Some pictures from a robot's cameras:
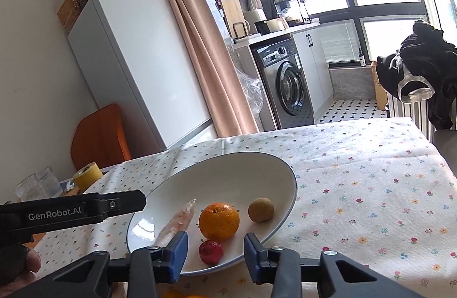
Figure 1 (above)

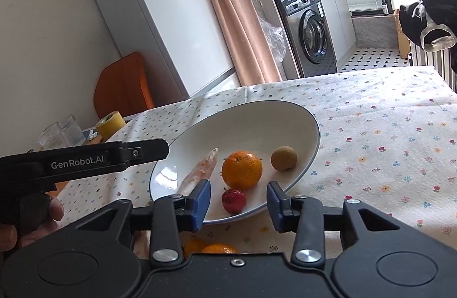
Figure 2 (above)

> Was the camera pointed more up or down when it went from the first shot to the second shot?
down
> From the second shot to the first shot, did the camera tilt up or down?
up
